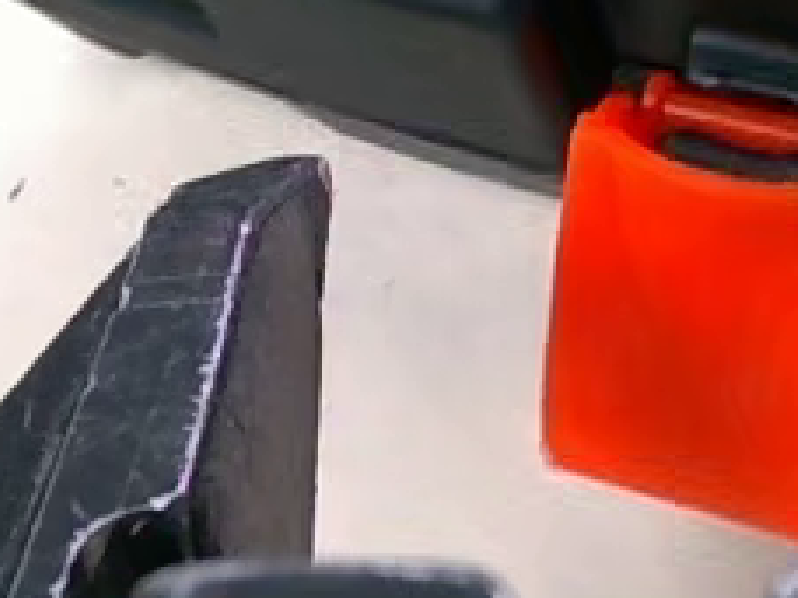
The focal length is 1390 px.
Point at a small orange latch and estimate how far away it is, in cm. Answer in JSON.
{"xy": [705, 368], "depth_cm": 11.9}
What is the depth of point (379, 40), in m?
0.123
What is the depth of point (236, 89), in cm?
18.1
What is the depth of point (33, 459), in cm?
6.9
